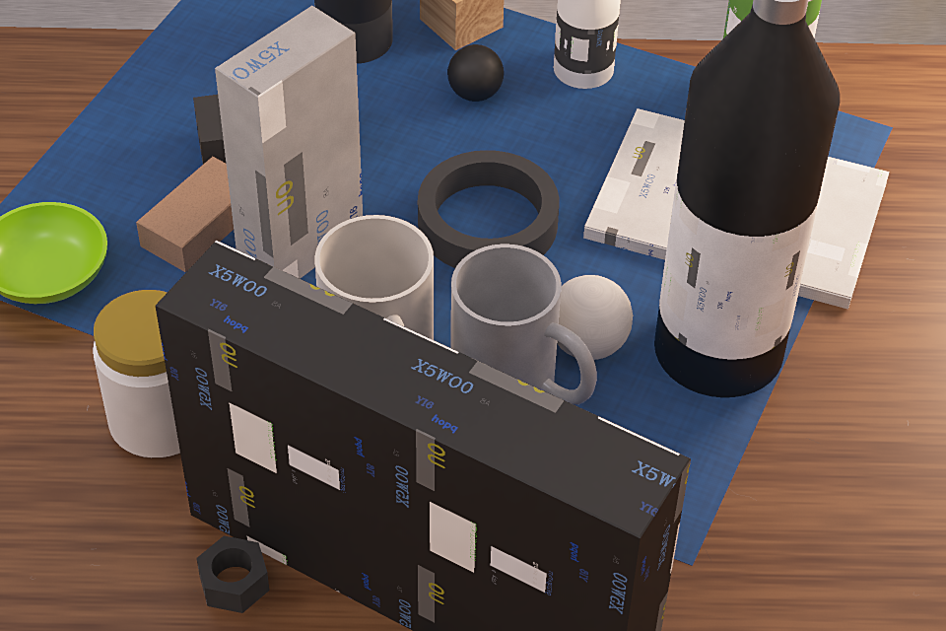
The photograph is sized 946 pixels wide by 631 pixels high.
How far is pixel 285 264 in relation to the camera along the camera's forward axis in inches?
50.27

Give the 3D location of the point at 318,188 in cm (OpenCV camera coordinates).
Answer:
(-10.4, -8.5, 125.8)

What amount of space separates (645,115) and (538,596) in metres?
0.50

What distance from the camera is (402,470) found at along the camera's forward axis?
99.9cm

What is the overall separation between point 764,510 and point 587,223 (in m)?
0.26

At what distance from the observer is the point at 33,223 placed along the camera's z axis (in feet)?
4.31

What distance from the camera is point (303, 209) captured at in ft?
4.12

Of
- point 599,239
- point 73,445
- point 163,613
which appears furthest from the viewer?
point 599,239

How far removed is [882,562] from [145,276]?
535 mm

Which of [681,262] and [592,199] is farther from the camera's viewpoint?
[592,199]

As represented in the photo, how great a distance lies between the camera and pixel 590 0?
4.526ft

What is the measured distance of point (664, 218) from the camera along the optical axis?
52.35 inches

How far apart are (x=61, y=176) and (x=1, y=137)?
0.07 m

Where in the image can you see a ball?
(595, 314)

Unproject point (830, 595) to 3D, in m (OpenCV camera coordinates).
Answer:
(0.218, 0.171, 1.138)

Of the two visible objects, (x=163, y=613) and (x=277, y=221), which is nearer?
(x=163, y=613)

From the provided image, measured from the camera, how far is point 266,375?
1007mm

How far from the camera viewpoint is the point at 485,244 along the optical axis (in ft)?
4.24
